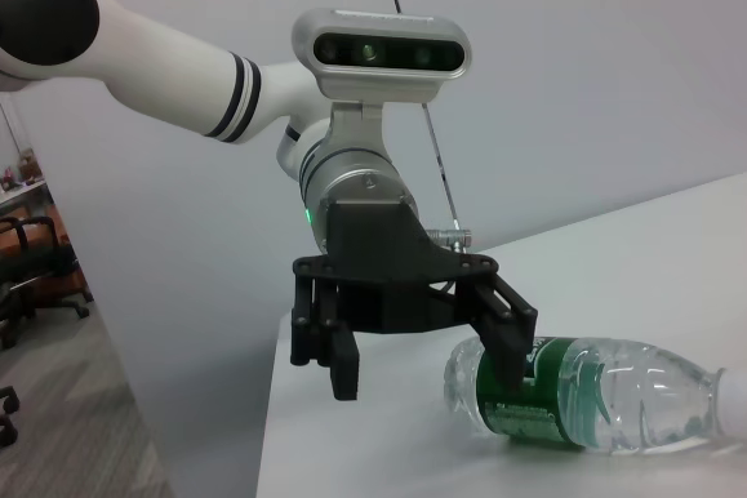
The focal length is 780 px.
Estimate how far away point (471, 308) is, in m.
0.382
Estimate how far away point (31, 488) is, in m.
2.368
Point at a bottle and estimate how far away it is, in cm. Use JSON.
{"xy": [607, 396], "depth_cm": 40.8}
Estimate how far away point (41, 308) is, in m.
4.514
